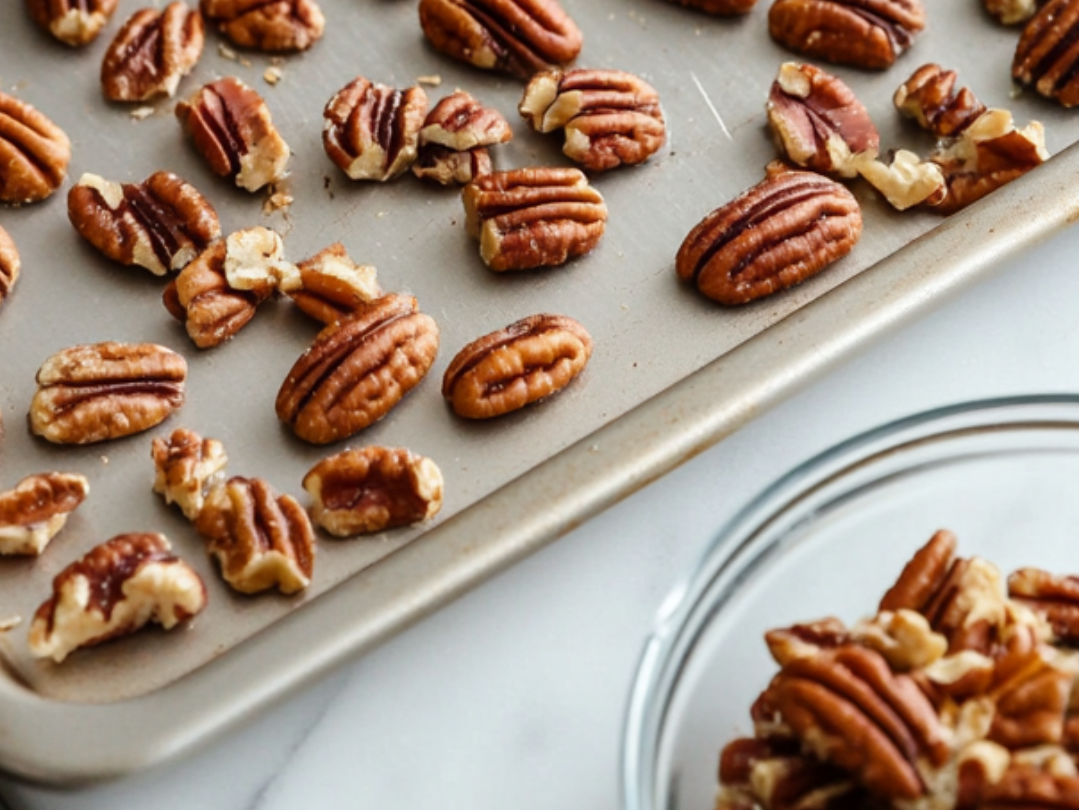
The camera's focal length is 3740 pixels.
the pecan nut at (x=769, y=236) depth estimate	631 mm
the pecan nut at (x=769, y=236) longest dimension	32 mm
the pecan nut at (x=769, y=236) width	18 mm
